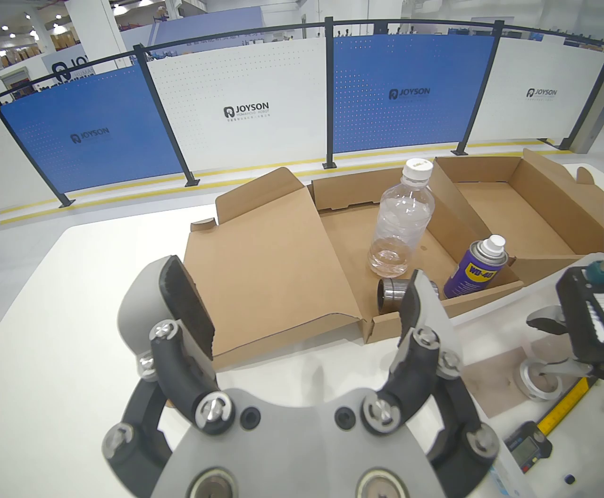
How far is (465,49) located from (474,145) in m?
0.94

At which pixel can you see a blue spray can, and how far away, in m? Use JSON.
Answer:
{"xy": [476, 273], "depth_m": 0.276}

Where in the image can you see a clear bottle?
(401, 227)

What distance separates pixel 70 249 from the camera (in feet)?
1.61

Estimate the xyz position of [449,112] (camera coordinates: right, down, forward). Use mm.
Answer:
(1442, -1373, 2038)

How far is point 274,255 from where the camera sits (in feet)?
1.19

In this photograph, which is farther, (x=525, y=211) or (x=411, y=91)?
(x=411, y=91)

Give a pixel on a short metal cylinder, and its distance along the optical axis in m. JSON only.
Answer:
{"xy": [389, 294], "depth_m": 0.295}

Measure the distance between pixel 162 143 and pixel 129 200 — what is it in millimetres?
673

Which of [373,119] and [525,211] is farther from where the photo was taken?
[373,119]

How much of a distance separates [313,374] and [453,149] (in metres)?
2.90

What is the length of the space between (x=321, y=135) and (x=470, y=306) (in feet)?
7.33

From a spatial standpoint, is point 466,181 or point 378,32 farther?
point 378,32

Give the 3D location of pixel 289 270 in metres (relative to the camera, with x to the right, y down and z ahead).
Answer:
(-0.011, 0.019, 0.332)

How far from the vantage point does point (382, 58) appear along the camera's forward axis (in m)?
1.73

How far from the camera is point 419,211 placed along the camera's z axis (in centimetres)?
27.4

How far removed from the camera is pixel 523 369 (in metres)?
0.26

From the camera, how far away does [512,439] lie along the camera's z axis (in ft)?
0.66

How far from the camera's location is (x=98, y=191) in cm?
236.6

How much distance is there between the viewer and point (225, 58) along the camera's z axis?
1659 mm
